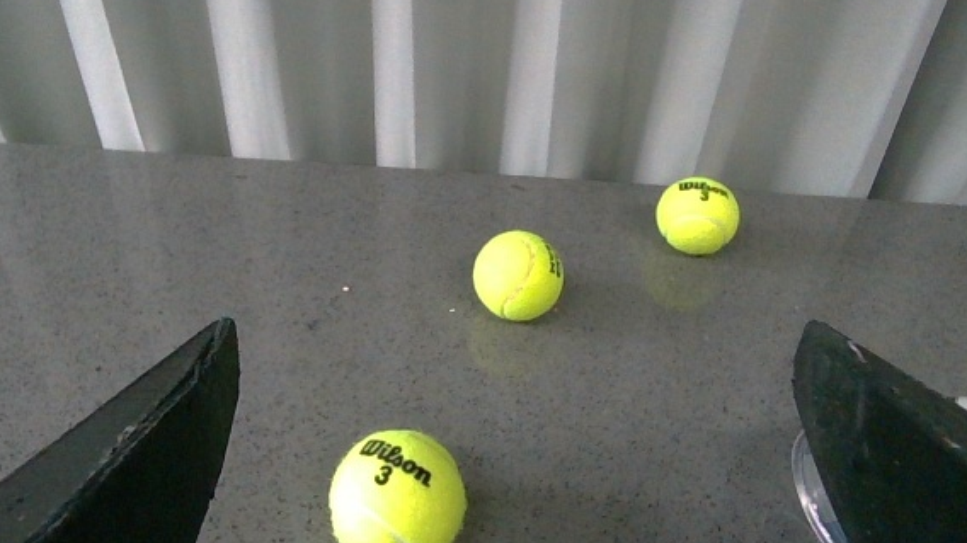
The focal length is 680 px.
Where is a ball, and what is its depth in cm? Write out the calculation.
Pixel: (399, 502)
Edge pixels: (331, 507), (465, 498)
Apparent size = √((465 - 331)² + (507 - 498)²) = 134 px
Physical size ≈ 6.6 cm
Distance = focal length · physical size / apparent size = 680 · 6.6 / 134 = 33.5 cm
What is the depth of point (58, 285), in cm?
52.5
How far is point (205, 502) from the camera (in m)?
0.090
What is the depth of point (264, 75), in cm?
66.1
